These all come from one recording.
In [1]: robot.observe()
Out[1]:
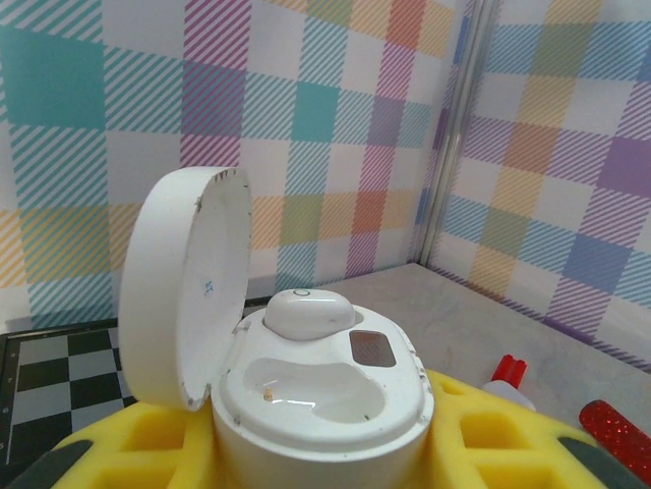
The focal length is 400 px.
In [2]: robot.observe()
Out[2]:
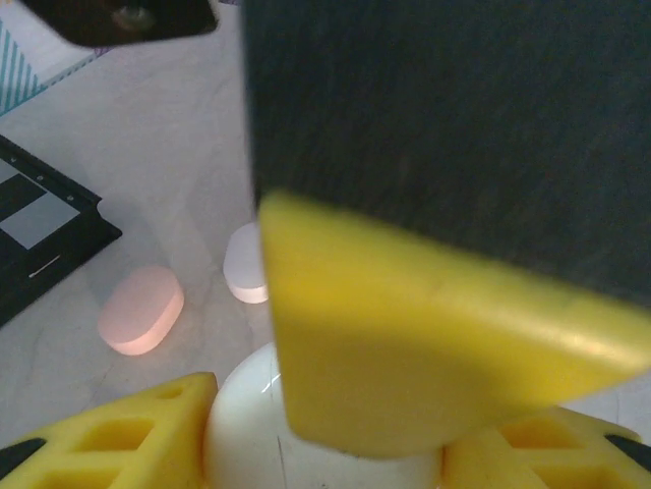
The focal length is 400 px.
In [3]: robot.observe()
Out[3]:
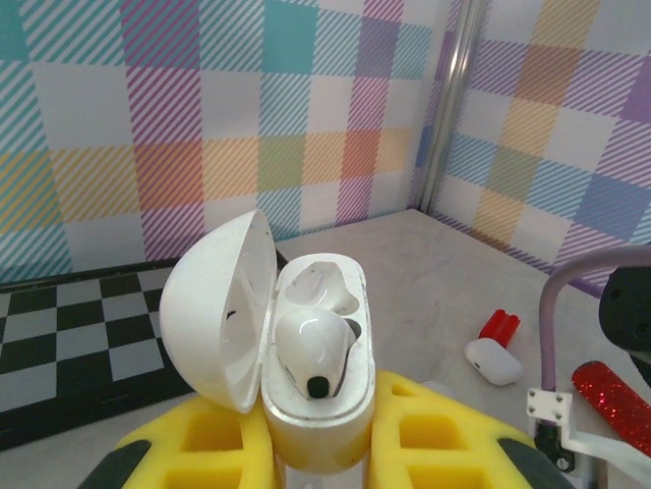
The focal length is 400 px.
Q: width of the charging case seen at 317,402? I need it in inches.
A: 1.6
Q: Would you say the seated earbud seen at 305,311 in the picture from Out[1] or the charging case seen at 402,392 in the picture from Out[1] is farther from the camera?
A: seated earbud
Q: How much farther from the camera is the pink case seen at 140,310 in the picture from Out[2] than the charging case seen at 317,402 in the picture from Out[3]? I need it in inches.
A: 7.4
